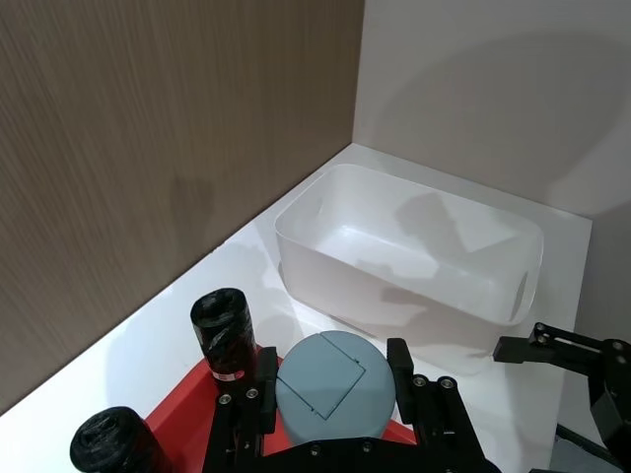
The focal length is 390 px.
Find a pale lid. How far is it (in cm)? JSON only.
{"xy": [334, 387], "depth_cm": 16.1}
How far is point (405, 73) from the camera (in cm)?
74.0
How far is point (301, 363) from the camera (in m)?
0.167
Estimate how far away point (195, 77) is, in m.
0.456
